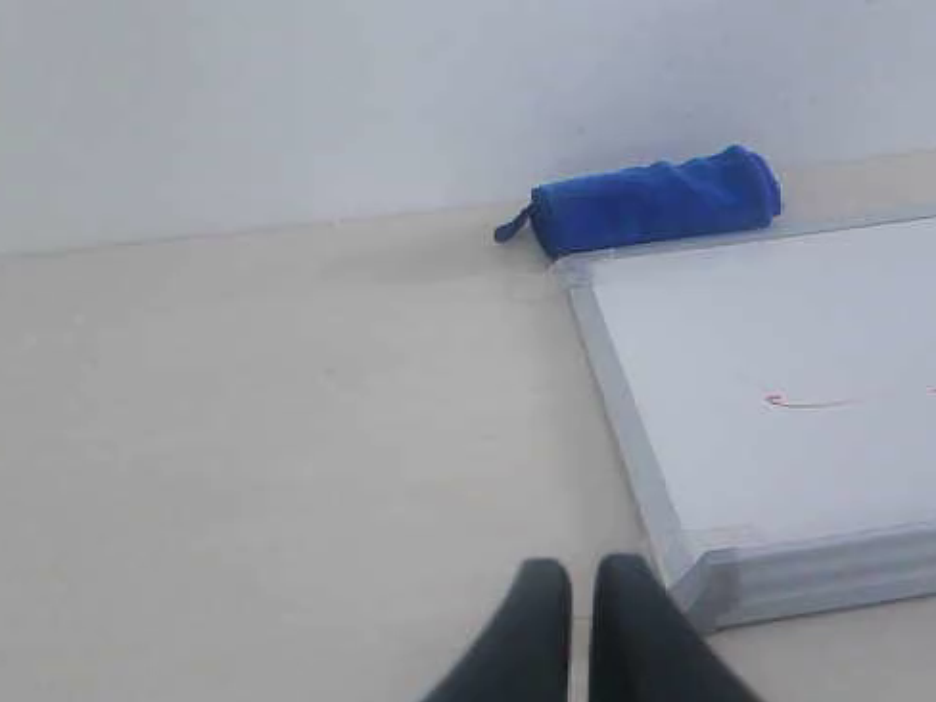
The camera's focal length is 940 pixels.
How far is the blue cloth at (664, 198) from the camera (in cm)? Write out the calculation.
Physical span: about 17.2 cm
Edges: (508, 222), (776, 182)
Apparent span = sqrt((776 - 508)^2 + (222 - 182)^2) = 271 px
Distance = focal length * physical span / apparent span = 940 * 17.2 / 271 = 59.7 cm
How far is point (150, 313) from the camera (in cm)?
57.6
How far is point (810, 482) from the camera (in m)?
0.402
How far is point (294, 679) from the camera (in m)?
0.338
